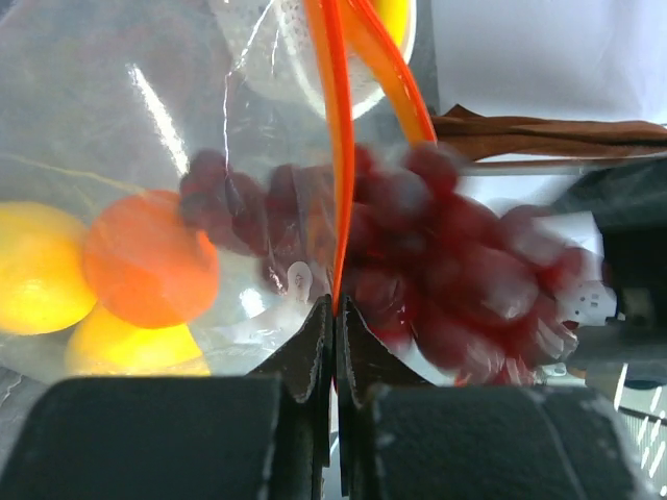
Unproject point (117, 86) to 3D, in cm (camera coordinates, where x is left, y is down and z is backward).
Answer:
(15.1, -11.2, -27.4)

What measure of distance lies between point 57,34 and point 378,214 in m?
0.23

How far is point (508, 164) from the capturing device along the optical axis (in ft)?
2.13

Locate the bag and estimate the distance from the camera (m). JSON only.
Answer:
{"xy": [103, 103], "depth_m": 0.268}

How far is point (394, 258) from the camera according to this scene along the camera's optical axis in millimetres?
156

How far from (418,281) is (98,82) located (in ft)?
0.82

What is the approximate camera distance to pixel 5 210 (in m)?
0.23

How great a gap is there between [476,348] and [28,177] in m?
0.26

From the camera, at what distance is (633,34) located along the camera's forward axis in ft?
2.03

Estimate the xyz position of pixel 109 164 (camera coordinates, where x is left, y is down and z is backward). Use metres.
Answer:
(0.157, -0.060, -0.278)

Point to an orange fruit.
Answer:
(152, 271)

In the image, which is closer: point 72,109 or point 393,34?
point 72,109

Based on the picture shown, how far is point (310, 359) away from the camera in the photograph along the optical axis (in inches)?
3.48

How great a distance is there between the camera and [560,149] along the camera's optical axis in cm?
60.6

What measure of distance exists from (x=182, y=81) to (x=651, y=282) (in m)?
0.33

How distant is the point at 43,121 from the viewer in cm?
24.1

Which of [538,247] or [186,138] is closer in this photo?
[538,247]

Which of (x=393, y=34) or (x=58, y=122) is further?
(x=393, y=34)

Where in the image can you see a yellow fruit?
[38,265]

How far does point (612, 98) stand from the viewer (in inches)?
26.51
